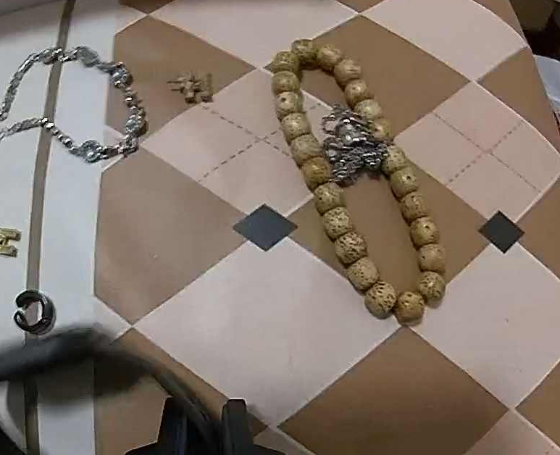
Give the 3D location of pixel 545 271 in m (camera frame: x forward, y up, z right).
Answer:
(0.144, -0.012, 0.099)

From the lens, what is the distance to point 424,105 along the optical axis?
157mm

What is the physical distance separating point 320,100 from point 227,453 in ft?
0.383

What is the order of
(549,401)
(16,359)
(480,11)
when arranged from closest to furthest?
(16,359)
(549,401)
(480,11)

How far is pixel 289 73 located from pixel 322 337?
89mm

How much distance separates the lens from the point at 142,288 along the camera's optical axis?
131 mm

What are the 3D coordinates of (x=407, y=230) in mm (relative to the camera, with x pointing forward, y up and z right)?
(143, 0, 42)

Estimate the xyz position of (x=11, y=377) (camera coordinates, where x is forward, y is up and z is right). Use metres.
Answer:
(0.108, -0.042, -0.078)

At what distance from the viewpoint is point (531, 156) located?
0.510 ft

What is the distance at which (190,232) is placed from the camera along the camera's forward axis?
13.7 cm

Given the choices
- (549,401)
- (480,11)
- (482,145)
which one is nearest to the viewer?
(549,401)

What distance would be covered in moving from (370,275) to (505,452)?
3.12 inches

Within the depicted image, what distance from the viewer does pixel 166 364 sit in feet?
0.411

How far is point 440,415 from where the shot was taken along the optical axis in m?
0.128

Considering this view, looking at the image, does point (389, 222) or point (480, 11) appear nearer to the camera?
point (389, 222)

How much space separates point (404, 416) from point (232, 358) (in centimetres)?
5.7

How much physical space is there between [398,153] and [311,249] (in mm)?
44

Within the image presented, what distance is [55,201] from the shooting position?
0.137 metres

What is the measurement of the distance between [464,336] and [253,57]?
0.395ft

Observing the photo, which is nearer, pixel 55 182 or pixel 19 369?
pixel 19 369

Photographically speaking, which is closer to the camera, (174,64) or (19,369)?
(19,369)

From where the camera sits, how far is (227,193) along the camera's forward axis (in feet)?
0.464

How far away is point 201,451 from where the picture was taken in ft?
0.368
